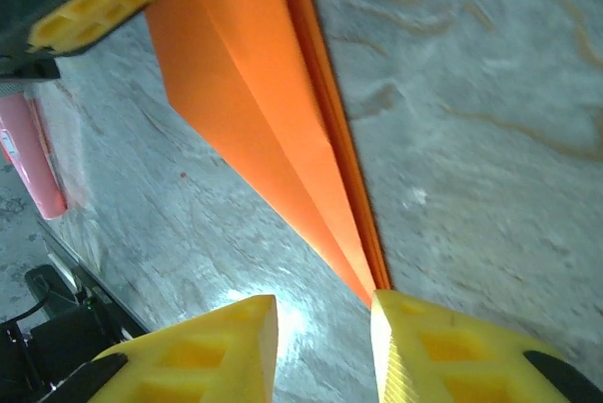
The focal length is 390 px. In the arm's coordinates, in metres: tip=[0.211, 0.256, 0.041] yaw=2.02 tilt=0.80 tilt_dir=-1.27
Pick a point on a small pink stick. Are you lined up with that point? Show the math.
Small pink stick: at (34, 158)
Where the gripper would land, going straight down: (389, 266)
Offset right in the picture ≈ -0.404 m
Offset up in the picture ≈ -0.051 m (measured in the arm's xy plane; from this camera angle, the point appears above the landing spot)
Picture right, in the arm's axes = (cos(yaw), sin(yaw)) = (cos(2.02), sin(2.02)) = (-0.434, 0.901)
Picture up, in the arm's axes = (-sin(yaw), cos(yaw)) = (-0.901, -0.434)
Move = offset right * picture right + offset up * picture up = -0.404 * (-0.434, 0.901) + (-0.051) * (-0.901, -0.434) = (0.221, -0.342) m
Goal = tip + move = (0.211, 0.256) + (0.221, -0.342) = (0.432, -0.086) m
Length of the move = sqrt(0.221^2 + (-0.342)^2) = 0.407 m
Lined up (within 0.02 m)? 0.407 >= 0.02, so no
